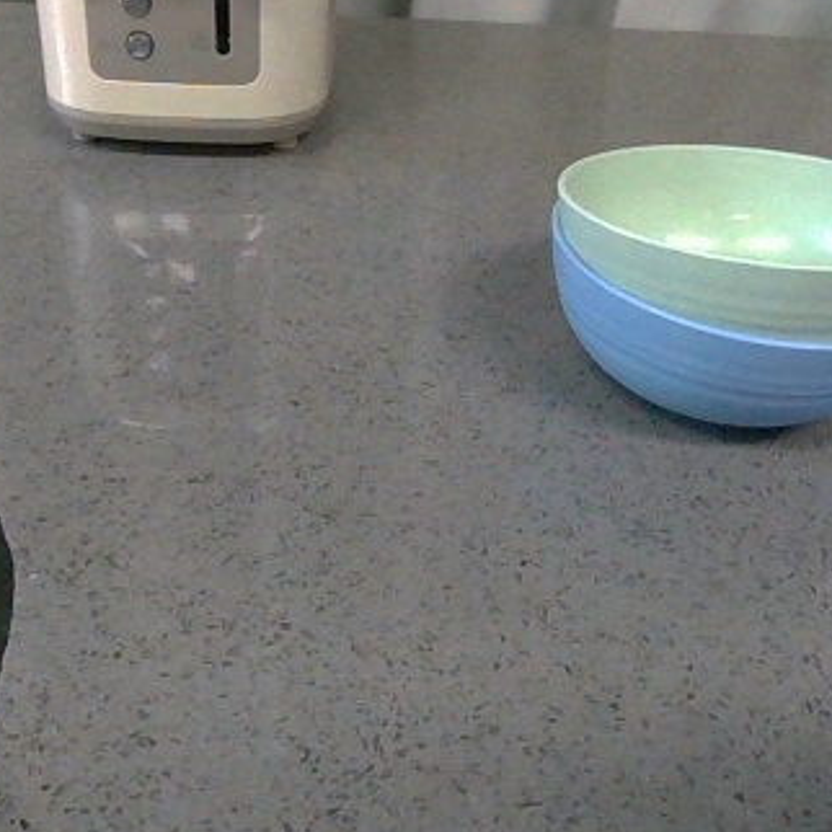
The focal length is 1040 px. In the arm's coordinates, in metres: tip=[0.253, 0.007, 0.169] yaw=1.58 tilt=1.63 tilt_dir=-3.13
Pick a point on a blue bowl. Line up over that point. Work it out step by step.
Blue bowl: at (748, 357)
Spot straight below the gripper: below the picture
Offset right in the picture ≈ 0.118 m
Offset up in the picture ≈ 0.195 m
Picture right, in the arm's axes = (cos(yaw), sin(yaw)) = (cos(1.58), sin(1.58)) = (-0.009, 1.000)
Picture up, in the arm's axes = (-sin(yaw), cos(yaw)) = (-1.000, -0.009)
Move = offset right × picture right + offset up × picture up = 0.118 × (-0.009, 1.000) + 0.195 × (-1.000, -0.009) = (-0.196, 0.116) m
New position = tip + move = (0.253, 0.007) + (-0.196, 0.116) = (0.057, 0.123) m
Length of the move = √((-0.196)² + 0.116²) = 0.228 m
Lined up already (within 0.02 m)? 0.228 ≥ 0.02, so no
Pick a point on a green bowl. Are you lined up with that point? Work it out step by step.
Green bowl: at (763, 223)
Spot straight below the gripper: below the picture
Offset right in the picture ≈ 0.163 m
Offset up in the picture ≈ 0.304 m
Picture right, in the arm's axes = (cos(yaw), sin(yaw)) = (cos(1.58), sin(1.58)) = (-0.009, 1.000)
Picture up, in the arm's axes = (-sin(yaw), cos(yaw)) = (-1.000, -0.009)
Move = offset right × picture right + offset up × picture up = 0.163 × (-0.009, 1.000) + 0.304 × (-1.000, -0.009) = (-0.305, 0.160) m
New position = tip + move = (0.253, 0.007) + (-0.305, 0.160) = (-0.052, 0.167) m
Length of the move = √((-0.305)² + 0.160²) = 0.344 m
Lined up (within 0.02 m)? 0.344 ≥ 0.02, so no
